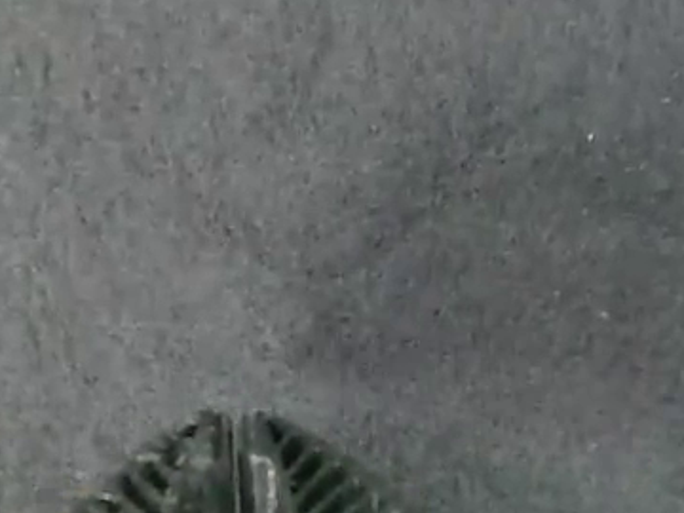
The distance from the camera to the spot at pixel <221, 35> comes out to 0.13 metres.
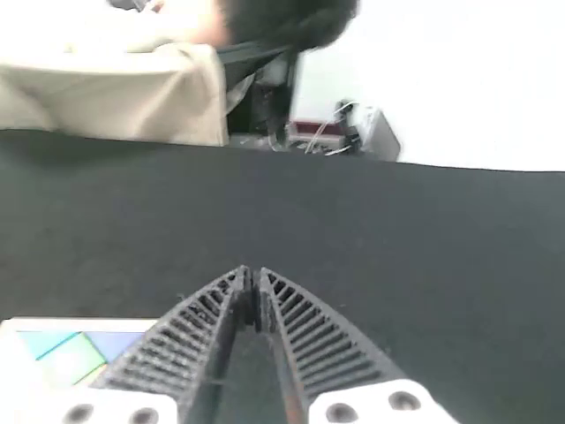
The distance from the camera to the spot at pixel <468, 54> comes out to 1.37 metres.
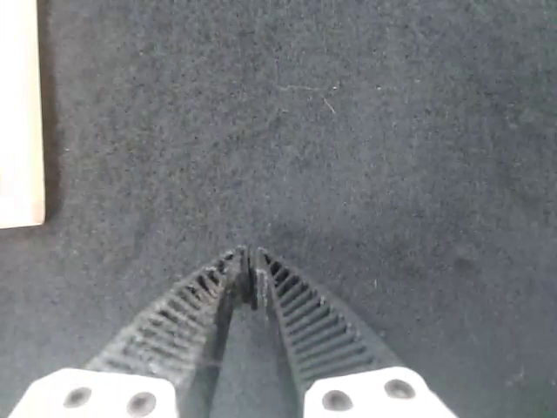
The distance from the camera to the spot at pixel <159, 400> comes out to 0.07 metres.
